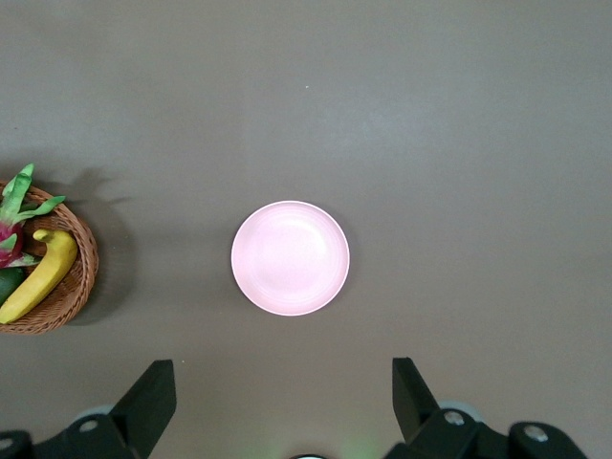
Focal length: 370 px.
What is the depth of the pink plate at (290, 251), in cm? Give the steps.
Actual size ≈ 19.7 cm
Edges: (231, 258), (349, 258)
Apparent size = 349 - 231 = 118 px
Distance = focal length · actual size / apparent size = 370 · 19.7 / 118 = 61.8 cm
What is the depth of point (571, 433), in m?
0.699
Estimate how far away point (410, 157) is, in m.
0.616
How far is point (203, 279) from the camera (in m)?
0.647
